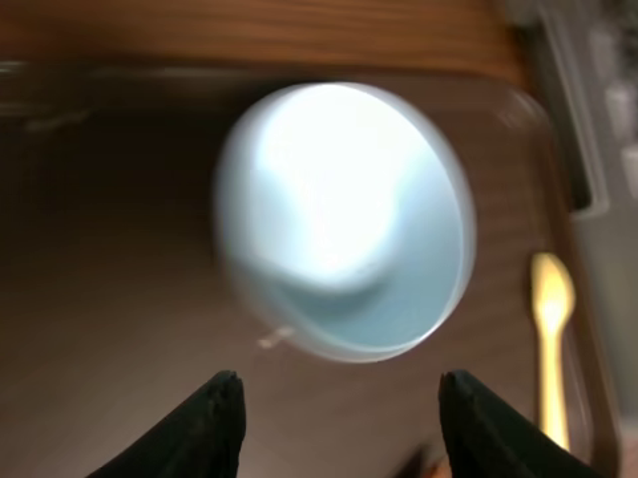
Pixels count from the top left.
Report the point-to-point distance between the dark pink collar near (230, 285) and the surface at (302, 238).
Dark pink collar not visible.
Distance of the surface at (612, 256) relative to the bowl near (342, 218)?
199 mm.
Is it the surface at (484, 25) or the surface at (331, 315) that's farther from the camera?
The surface at (484, 25).
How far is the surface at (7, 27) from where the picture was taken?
188 mm.
